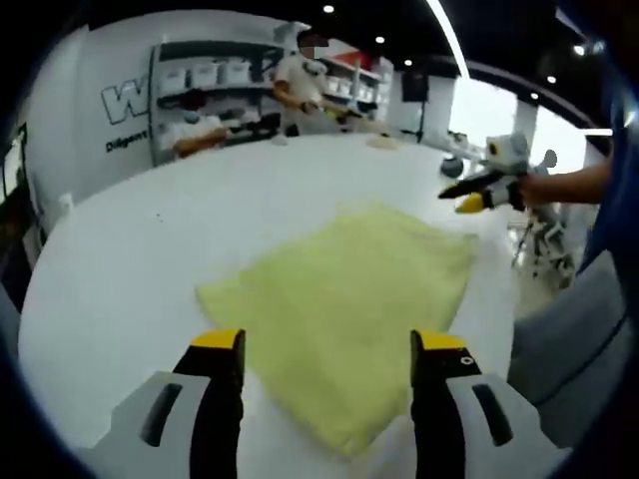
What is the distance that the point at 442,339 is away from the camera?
8.9 centimetres

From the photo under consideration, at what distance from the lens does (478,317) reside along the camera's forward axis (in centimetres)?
18.8

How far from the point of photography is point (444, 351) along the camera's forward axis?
77 mm

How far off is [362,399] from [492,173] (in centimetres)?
34.9

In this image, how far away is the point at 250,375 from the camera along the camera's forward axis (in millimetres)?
137

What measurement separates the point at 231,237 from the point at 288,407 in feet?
0.76

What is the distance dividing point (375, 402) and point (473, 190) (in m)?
0.32

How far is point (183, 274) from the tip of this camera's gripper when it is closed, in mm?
191

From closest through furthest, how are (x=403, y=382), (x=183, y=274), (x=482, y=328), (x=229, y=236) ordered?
(x=403, y=382) < (x=482, y=328) < (x=183, y=274) < (x=229, y=236)

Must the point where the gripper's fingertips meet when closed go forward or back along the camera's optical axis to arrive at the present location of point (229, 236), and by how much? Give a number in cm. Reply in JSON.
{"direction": "forward", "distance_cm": 15.7}

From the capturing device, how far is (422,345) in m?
0.09

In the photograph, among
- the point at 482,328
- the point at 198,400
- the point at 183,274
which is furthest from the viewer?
the point at 183,274

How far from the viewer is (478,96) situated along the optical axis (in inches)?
101.54

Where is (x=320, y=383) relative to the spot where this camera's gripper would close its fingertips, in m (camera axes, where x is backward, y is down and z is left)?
(-0.012, 0.061, 0.000)

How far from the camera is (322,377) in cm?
14.1

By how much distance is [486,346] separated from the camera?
6.08 inches

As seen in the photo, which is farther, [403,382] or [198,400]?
[403,382]

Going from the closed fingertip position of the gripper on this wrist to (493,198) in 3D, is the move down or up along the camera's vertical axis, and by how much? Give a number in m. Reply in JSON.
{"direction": "up", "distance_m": 0.109}

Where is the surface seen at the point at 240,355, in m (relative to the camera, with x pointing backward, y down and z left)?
(-0.084, 0.055, 0.040)

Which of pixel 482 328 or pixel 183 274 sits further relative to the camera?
pixel 183 274

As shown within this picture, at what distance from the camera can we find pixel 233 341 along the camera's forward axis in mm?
88

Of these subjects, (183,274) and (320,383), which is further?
(183,274)

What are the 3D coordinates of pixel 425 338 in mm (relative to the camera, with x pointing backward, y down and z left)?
(-93, 52, -53)

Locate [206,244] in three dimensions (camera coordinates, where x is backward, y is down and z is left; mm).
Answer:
(-263, 8, 164)

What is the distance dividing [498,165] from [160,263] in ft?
1.68

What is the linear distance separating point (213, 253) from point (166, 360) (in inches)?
5.96

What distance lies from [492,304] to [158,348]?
382 mm
